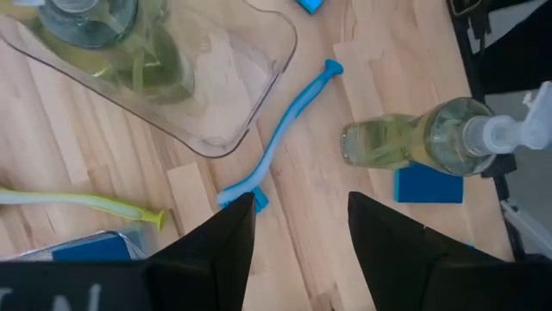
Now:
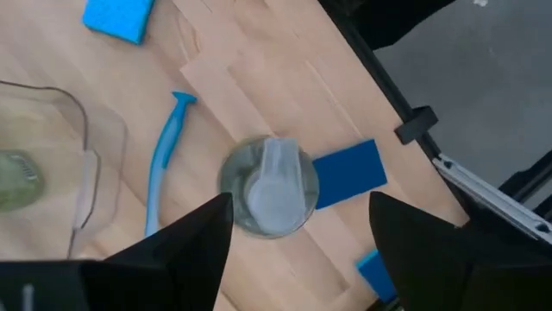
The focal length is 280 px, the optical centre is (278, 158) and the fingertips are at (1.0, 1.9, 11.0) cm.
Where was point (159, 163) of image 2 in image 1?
[295, 112]
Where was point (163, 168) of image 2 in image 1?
[294, 117]
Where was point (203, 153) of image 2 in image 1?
[324, 120]
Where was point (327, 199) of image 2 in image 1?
[406, 197]
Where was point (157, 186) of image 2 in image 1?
[285, 130]
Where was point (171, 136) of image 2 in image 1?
[312, 93]
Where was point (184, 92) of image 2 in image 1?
[338, 63]
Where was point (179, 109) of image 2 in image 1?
[327, 74]
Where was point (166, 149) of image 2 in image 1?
[303, 103]
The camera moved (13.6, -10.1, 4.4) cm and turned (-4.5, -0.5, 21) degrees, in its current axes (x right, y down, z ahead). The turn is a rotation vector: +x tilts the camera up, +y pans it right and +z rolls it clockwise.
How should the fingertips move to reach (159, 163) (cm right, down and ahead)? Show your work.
Same point in image 1: (295, 112)
Lens distortion: small
Corrected for the turn = (295, 112) rotated by (4.5, 0.5, -21) degrees = (276, 86)
Shift in x = 276 - 159 = 117 px
Pixels from centre = 276 - 278 = -2 px
Depth = (focal length · move right - pixels from centre · move ahead) / shift = (280 · 13.6 - (-2) · 4.4) / 117 = (3808 - (-8.8)) / 117 = 3816.8 / 117 = 32.6 cm
Right of the camera = (x - centre x) · depth / focal length = (159 - 278) · 32.6 / 280 = -13.9 cm
Down from the camera = (y - centre y) · depth / focal length = (163 - 158) · 32.6 / 280 = 0.6 cm
Offset = (right, down, depth) - fingertips = (-13.9, 0.6, 32.6) - (1.0, 1.9, 11.0) = (-14.9, -1.3, 21.6) cm
Is that point where the fingertips would close? no
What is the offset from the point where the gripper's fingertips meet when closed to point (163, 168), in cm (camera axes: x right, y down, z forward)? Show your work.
Same point in image 1: (294, 117)
Lens distortion: small
Corrected for the turn = (294, 117) rotated by (4.5, 0.5, -21) degrees = (277, 91)
Shift in x = 277 - 163 = 114 px
Pixels from centre = 277 - 278 = -1 px
Depth = (focal length · move right - pixels from centre · move ahead) / shift = (280 · 13.6 - (-1) · 4.4) / 114 = (3808 - (-4.4)) / 114 = 3812.4 / 114 = 33.4 cm
Right of the camera = (x - centre x) · depth / focal length = (163 - 278) · 33.4 / 280 = -13.7 cm
Down from the camera = (y - centre y) · depth / focal length = (168 - 158) · 33.4 / 280 = 1.2 cm
Offset = (right, down, depth) - fingertips = (-13.7, 1.2, 33.4) - (1.0, 1.9, 11.0) = (-14.7, -0.7, 22.4) cm
Is that point where the fingertips would close? no
